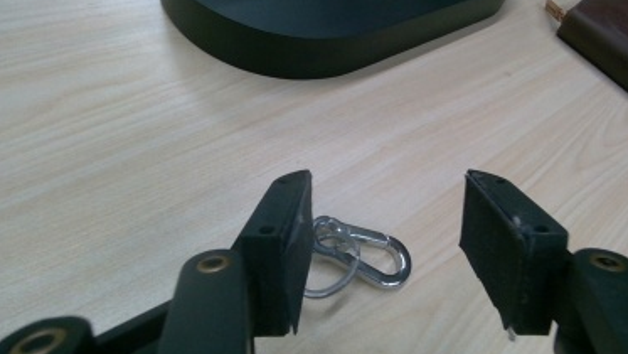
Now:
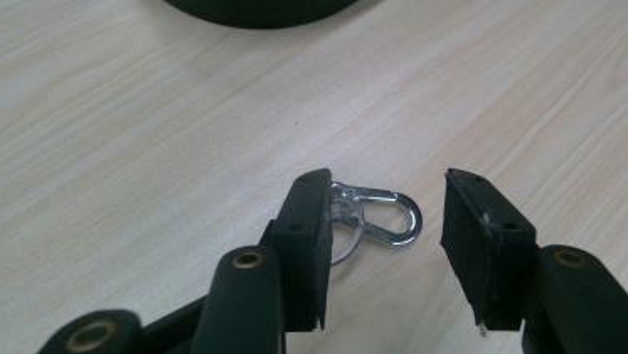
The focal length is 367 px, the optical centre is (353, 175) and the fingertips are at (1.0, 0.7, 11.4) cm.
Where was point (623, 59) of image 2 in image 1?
[586, 148]
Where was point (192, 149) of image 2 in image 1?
[195, 171]
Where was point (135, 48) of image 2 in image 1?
[155, 75]
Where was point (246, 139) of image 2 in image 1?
[249, 169]
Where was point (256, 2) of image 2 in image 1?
[276, 52]
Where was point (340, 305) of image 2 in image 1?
[324, 343]
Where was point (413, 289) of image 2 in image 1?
[399, 333]
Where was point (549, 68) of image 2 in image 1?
[525, 146]
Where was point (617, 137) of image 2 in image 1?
[585, 212]
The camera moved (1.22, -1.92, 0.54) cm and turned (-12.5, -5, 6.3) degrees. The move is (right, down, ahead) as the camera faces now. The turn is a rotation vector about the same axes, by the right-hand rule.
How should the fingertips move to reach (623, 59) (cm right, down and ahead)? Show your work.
In image 1: (586, 148)
Lens distortion: small
Without the rotation = (586, 148) rotated by (12.5, 5, -6.3) degrees = (638, 29)
Parallax in y = 29 - 59 = -30 px
Pixels from centre = 29 - 175 = -146 px
Depth = (focal length * move down - pixels from centre * move ahead) / parallax = (367 * (-1.92) - (-146) * 0.54) / (-30) = (-704.64 - (-78.84)) / (-30) = -625.8 / (-30) = 20.9 cm
Right of the camera ≈ 15.6 cm
Down from the camera ≈ -6.7 cm
From the fingertips = (right, down, depth) - fingertips = (15.6, -6.7, 20.9) - (1.0, 0.7, 11.4) = (14.6, -7.4, 9.5) cm
Between the fingers? no
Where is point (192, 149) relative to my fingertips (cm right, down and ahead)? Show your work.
In image 1: (195, 171)
Lens distortion: small
Without the rotation = (195, 171) rotated by (12.5, 5, -6.3) degrees = (225, 107)
Parallax in y = 107 - 149 = -42 px
Pixels from centre = 107 - 175 = -68 px
Depth = (focal length * move down - pixels from centre * move ahead) / parallax = (367 * (-1.92) - (-68) * 0.54) / (-42) = (-704.64 - (-36.72)) / (-42) = -667.92 / (-42) = 15.9 cm
Right of the camera = (x - centre x) * depth / focal length = (192 - 353) * 15.9 / 367 = -7.0 cm
Down from the camera = (y - centre y) * depth / focal length = (149 - 175) * 15.9 / 367 = -1.1 cm
From the fingertips = (right, down, depth) - fingertips = (-7.0, -1.1, 15.9) - (1.0, 0.7, 11.4) = (-8.0, -1.8, 4.5) cm
Between the fingers? no
